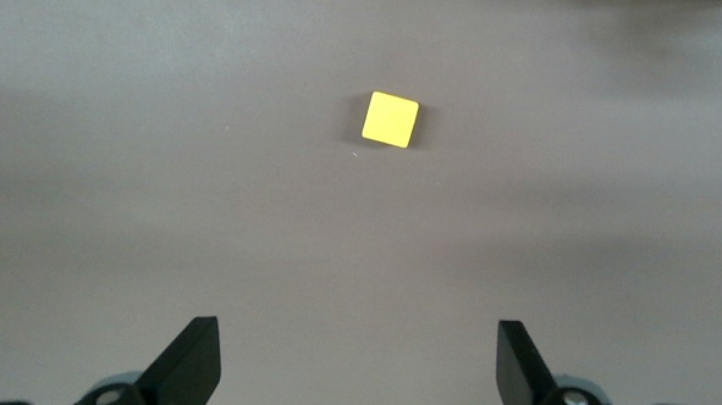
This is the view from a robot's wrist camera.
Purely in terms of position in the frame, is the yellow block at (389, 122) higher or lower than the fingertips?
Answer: Higher.
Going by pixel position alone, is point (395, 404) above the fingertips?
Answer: No.
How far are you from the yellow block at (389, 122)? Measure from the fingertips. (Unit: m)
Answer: Approximately 0.348 metres.
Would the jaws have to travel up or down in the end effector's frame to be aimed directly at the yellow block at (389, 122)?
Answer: Up.
